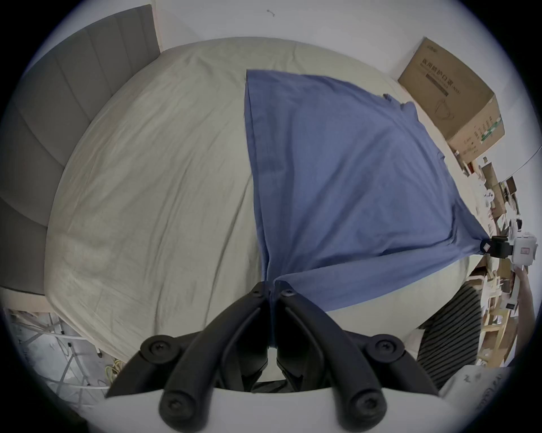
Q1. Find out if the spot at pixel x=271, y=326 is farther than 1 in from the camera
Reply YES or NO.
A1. YES

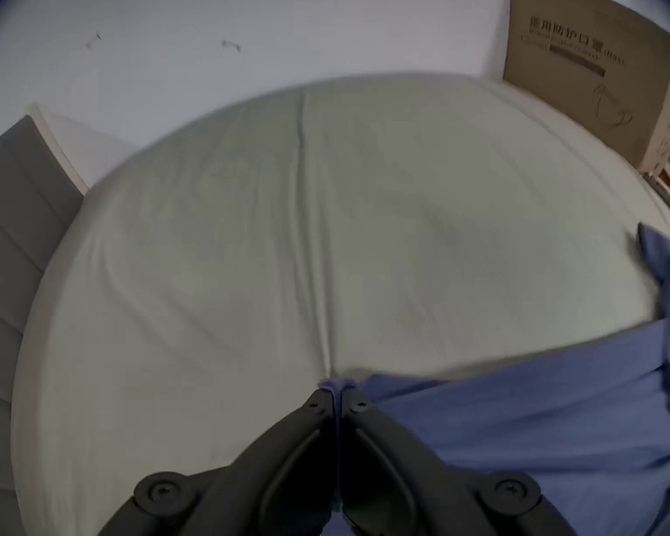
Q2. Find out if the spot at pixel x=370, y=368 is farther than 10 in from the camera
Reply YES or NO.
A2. NO

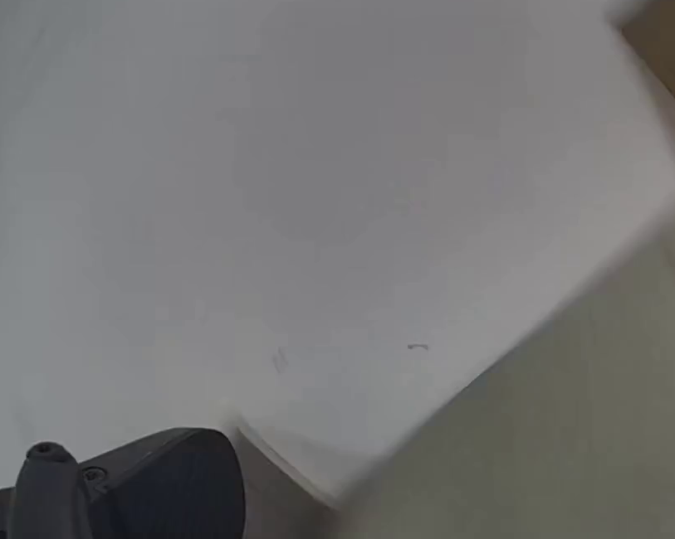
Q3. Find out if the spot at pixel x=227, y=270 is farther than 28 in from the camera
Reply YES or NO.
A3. YES

